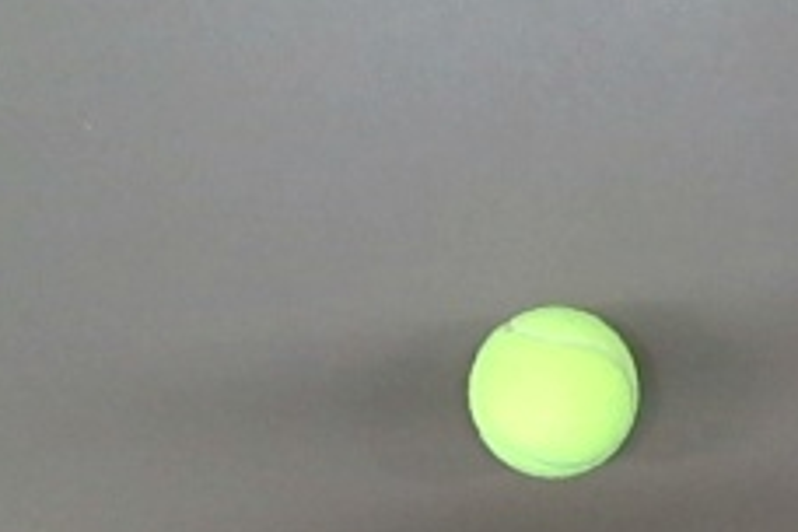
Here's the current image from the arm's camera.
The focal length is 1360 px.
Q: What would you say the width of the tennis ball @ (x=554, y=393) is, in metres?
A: 0.062 metres
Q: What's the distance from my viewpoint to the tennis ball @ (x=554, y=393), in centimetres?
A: 48.0 centimetres
